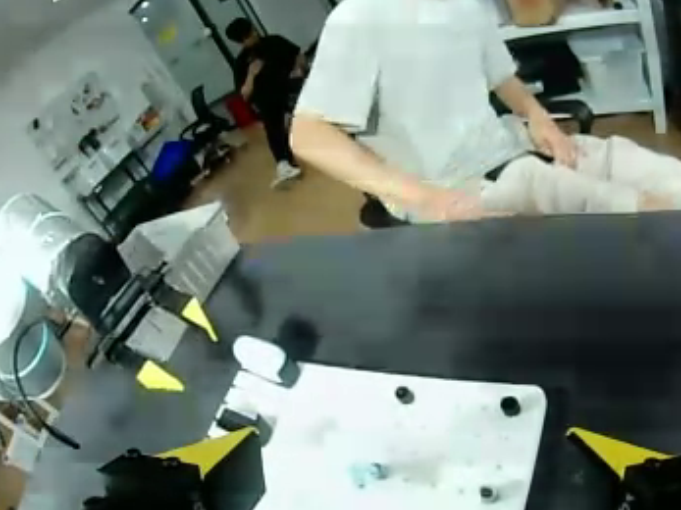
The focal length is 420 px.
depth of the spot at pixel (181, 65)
around 423.1 cm
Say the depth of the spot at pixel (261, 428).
around 32.2 cm
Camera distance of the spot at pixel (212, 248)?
around 59.8 cm
